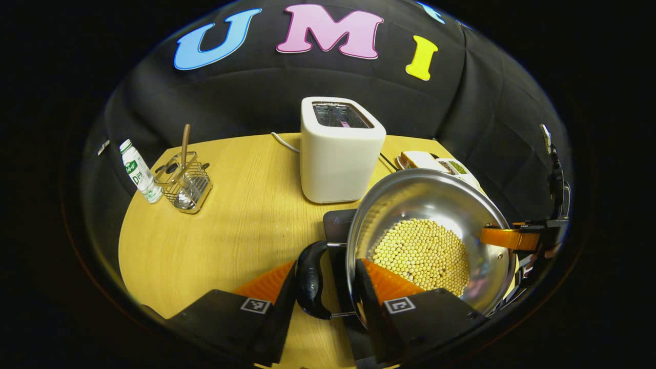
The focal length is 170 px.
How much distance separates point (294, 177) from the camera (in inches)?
14.56

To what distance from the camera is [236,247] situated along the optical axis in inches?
9.03

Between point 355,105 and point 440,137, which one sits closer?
point 355,105

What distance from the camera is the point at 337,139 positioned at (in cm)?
20.3

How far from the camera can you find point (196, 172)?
0.810 ft

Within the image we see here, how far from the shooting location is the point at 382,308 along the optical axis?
6.3 cm

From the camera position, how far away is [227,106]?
443 millimetres

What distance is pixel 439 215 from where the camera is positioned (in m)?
0.230

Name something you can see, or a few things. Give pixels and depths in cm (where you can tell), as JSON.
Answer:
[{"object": "wire utensil caddy", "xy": [184, 182]}, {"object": "small white bottle", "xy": [140, 172]}, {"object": "black side handle", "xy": [310, 279], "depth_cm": 10.5}, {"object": "black induction cooktop", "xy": [338, 225], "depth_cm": 23.8}, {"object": "shiny steel pot", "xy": [435, 205], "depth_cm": 23.0}, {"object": "white toaster", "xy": [341, 151], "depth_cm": 21.9}]

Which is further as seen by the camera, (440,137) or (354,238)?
(440,137)

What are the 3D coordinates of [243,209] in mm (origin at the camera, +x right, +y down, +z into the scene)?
(-170, 47, 289)

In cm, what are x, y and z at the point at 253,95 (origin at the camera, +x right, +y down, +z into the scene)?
(-27.4, -37.1, 44.7)

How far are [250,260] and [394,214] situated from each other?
23.6 centimetres

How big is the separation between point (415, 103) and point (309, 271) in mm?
839

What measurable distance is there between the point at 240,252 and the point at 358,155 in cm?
25.7

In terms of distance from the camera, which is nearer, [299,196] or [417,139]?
[299,196]

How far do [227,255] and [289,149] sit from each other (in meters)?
0.344

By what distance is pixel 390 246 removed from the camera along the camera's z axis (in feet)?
0.644
